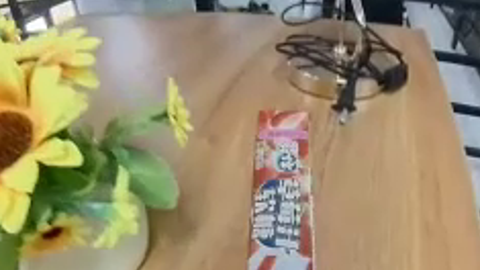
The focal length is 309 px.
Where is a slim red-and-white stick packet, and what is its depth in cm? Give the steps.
Location: (280, 205)
Opposite edges: (250, 244), (313, 244)
Apparent size = 313 - 250 = 63 px
Actual size ≈ 2.4 cm
Distance = focal length * actual size / apparent size = 309 * 2.4 / 63 = 11.8 cm
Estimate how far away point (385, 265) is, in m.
0.207
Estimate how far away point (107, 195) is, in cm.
13.3
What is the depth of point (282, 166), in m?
0.132
